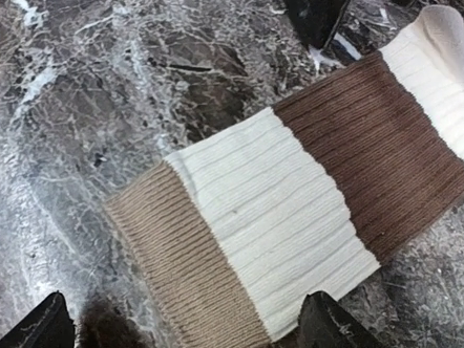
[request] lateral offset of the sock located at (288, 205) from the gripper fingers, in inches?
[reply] 1.4 in to the right
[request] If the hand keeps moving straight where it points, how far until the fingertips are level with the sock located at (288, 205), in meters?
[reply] ~0.037 m
